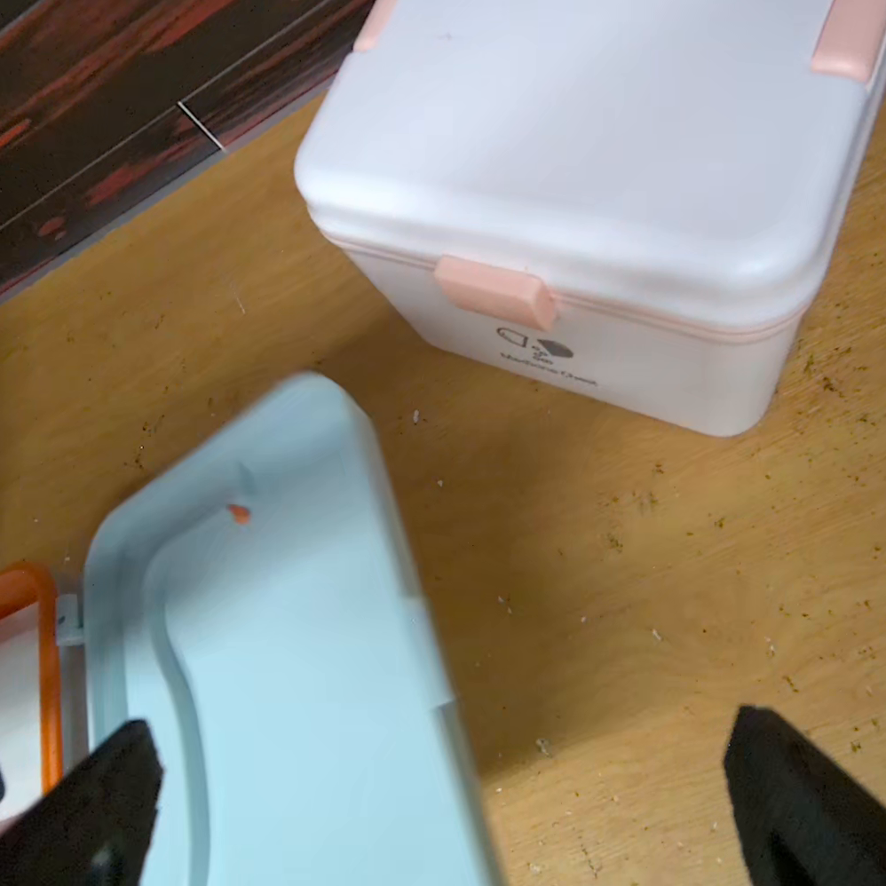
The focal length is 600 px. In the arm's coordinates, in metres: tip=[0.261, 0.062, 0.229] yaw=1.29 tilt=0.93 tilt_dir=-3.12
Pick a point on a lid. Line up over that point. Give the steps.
Lid: pixel (598, 103)
Spot straight below the gripper: (610, 705)
Error right in the image ≈ 0.035 m, ignoring height (the point only appears left of the landing spot because of the viewpoint)
Error up in the image ≈ 0.181 m
Image right, in the arm's axes = (cos(yaw), sin(yaw)) = (cos(1.29), sin(1.29)) = (0.277, 0.961)
Image up, in the arm's axes = (-sin(yaw), cos(yaw)) = (-0.961, 0.277)
Move = error right × image right + error up × image up = 0.035 × (0.277, 0.961) + 0.181 × (-0.961, 0.277) = (-0.164, 0.084) m
Target = tip + move = (0.261, 0.062) + (-0.164, 0.084) = (0.097, 0.146) m
Length of the move = √((-0.164)² + 0.084²) = 0.184 m
Lined up to begin with (within 0.02 m)? 0.184 ≥ 0.02, so no
